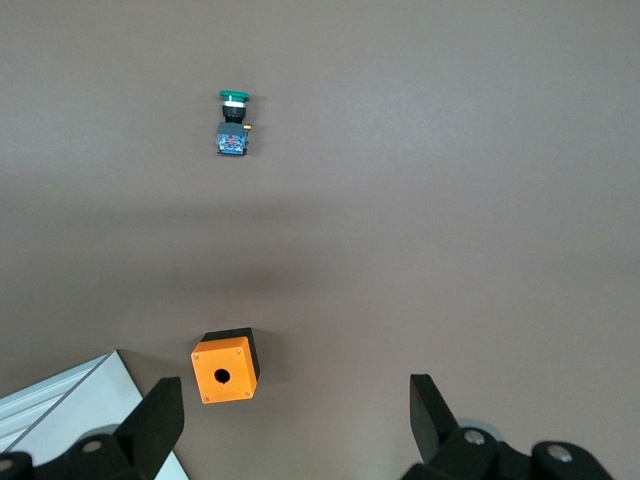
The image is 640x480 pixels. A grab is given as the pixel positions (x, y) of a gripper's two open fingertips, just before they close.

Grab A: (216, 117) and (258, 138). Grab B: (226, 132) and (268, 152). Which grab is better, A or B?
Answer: A

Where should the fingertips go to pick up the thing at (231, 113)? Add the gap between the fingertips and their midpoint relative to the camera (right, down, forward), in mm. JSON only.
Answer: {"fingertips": [[215, 122], [259, 126]], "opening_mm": 59, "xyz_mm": [-112, -154, 506]}

